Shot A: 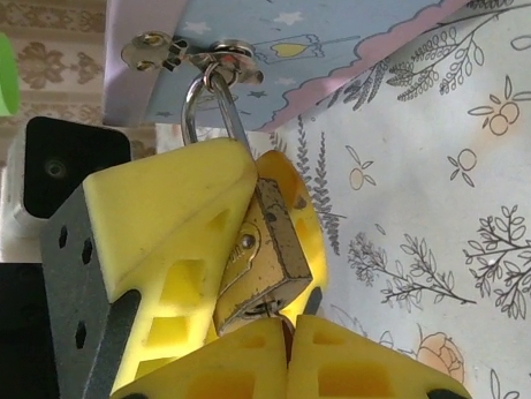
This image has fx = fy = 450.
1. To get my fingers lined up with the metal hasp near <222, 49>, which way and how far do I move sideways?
1.6cm to the left
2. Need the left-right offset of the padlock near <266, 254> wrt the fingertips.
0.4cm to the left
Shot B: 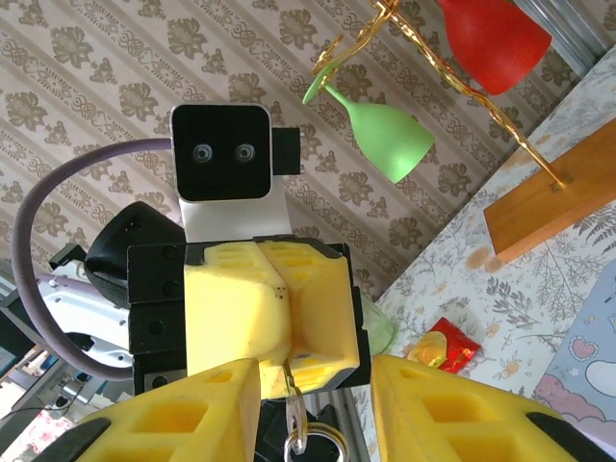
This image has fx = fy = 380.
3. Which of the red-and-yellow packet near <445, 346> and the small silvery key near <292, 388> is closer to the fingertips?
the small silvery key
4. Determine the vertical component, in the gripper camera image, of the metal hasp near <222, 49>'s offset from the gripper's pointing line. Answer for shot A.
5.0cm up
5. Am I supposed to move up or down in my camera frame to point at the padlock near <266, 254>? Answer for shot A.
up
